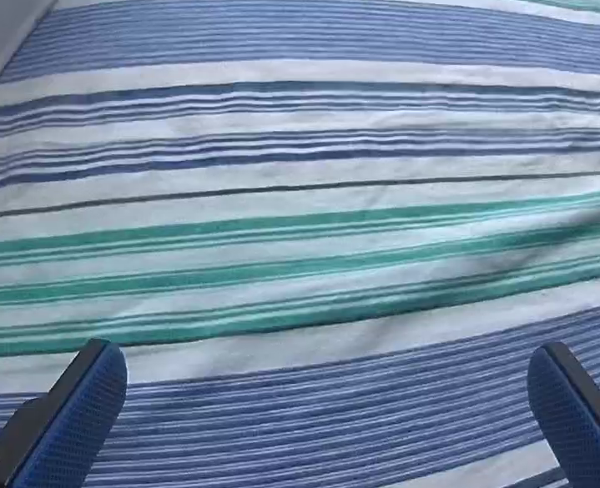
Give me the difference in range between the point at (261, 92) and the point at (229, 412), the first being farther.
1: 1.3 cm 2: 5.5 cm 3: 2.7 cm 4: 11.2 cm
2
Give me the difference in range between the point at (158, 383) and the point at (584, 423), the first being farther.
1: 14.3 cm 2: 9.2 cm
2
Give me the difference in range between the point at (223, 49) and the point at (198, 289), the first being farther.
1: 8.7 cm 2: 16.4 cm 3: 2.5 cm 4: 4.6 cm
4
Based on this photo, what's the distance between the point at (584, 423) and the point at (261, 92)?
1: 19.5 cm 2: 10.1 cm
1
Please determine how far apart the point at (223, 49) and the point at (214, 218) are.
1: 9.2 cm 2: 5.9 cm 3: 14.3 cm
1
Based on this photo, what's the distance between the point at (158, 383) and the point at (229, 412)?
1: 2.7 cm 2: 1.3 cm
1
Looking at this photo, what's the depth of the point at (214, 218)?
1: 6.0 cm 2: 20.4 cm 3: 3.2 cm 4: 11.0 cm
2
